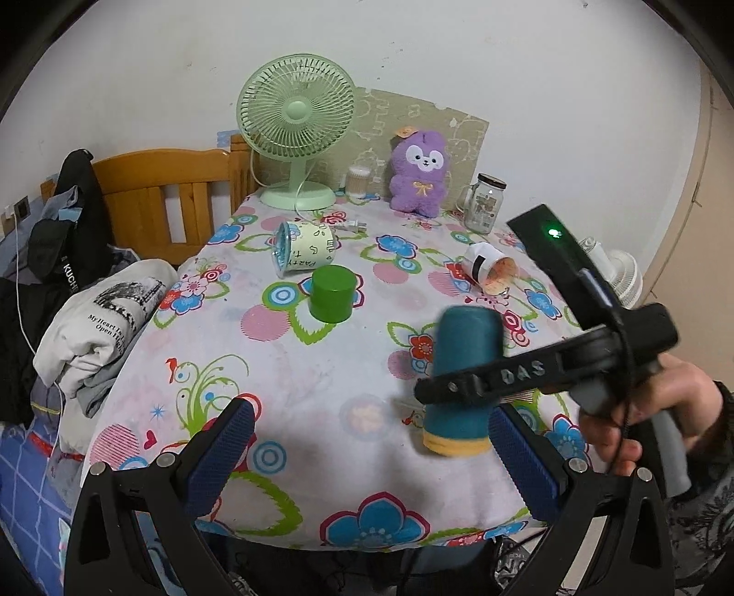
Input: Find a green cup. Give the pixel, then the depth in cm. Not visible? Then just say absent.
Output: (x=332, y=294), 29.1 cm
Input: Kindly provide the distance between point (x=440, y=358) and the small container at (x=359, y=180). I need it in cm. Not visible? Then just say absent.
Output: Close to 57.3 cm.
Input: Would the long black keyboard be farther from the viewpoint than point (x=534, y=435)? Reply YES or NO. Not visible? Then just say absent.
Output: absent
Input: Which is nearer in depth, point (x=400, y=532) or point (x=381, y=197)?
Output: It's point (x=400, y=532).
